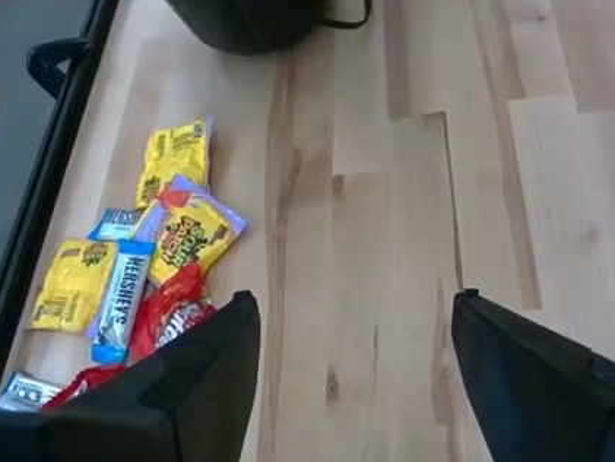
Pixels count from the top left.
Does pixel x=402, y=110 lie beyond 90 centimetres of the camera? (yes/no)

No.

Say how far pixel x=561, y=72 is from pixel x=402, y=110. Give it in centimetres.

11.5

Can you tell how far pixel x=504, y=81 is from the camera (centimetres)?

34.6

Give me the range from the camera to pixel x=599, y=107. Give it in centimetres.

31.5

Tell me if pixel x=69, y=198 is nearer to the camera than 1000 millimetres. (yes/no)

Yes.

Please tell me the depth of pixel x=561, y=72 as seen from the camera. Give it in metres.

0.335

